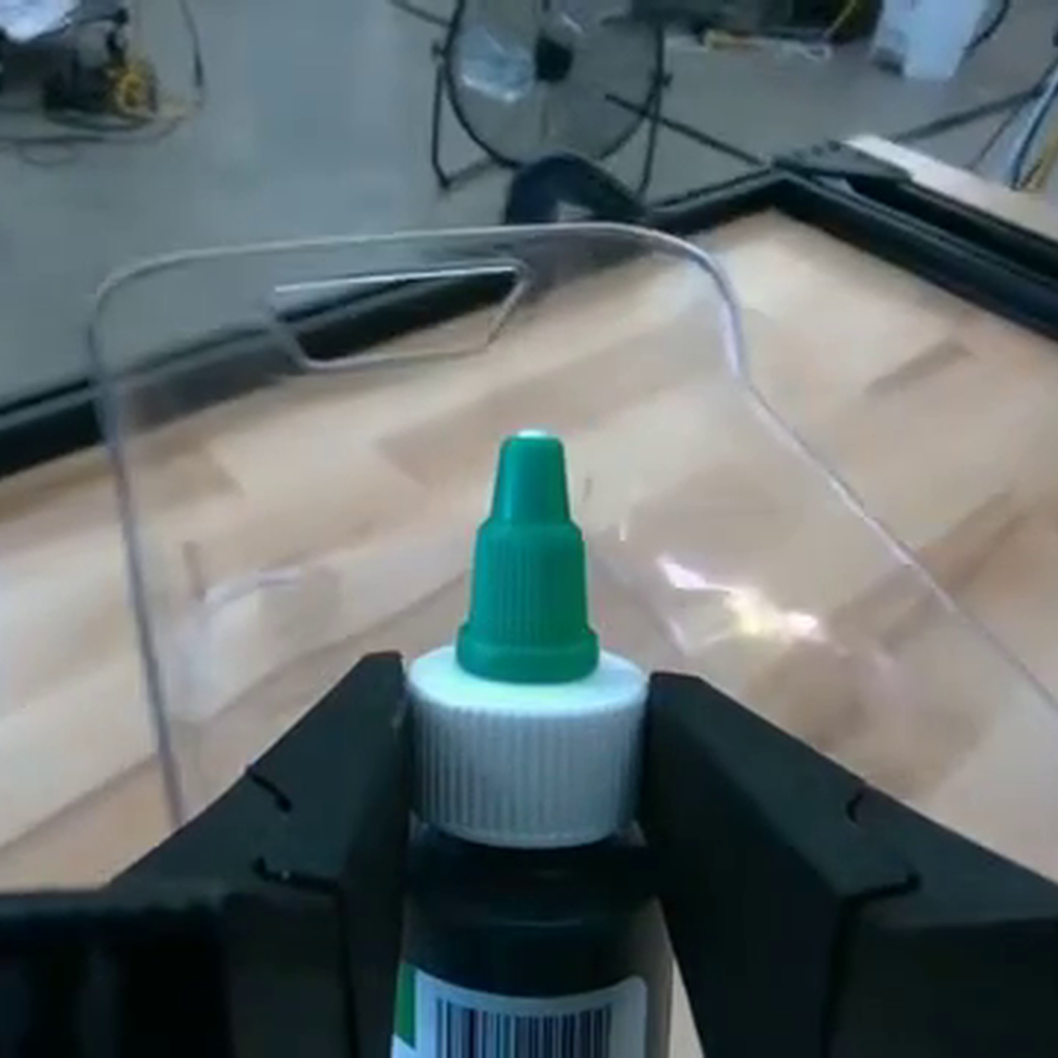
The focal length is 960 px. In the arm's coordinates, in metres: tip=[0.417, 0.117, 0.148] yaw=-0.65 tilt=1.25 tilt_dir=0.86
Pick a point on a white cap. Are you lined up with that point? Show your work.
White cap: pixel (524, 747)
Where the gripper would land, going straight down: (536, 704)
Offset right in the image ~ -0.003 m
Offset up in the image ~ -0.014 m
Image right, in the arm's axes = (cos(yaw), sin(yaw)) = (cos(-0.65), sin(-0.65)) = (0.796, -0.605)
Image up, in the arm's axes = (-sin(yaw), cos(yaw)) = (0.605, 0.796)
Move = offset right * image right + offset up * image up = -0.003 * (0.796, -0.605) + (-0.014) * (0.605, 0.796) = (-0.011, -0.009) m
Goal = tip + move = (0.417, 0.117) + (-0.011, -0.009) = (0.406, 0.108) m
Distance to move = sqrt((-0.011)**2 + (-0.009)**2) = 0.014 m
Lined up (within 0.02 m)? 0.014 < 0.02, so yes
